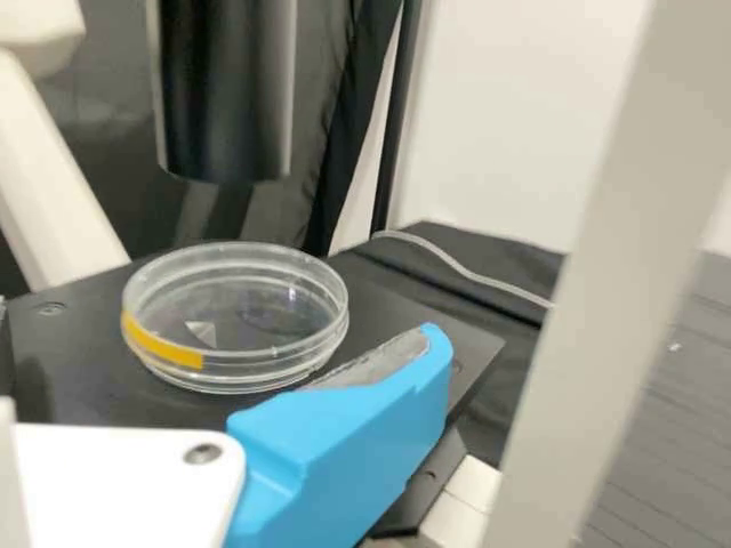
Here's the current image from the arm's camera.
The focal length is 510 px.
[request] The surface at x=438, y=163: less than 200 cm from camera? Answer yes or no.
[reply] yes
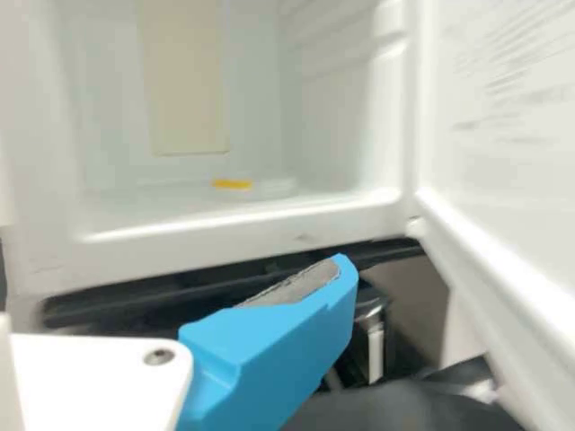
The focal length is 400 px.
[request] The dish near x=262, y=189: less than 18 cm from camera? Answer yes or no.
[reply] no
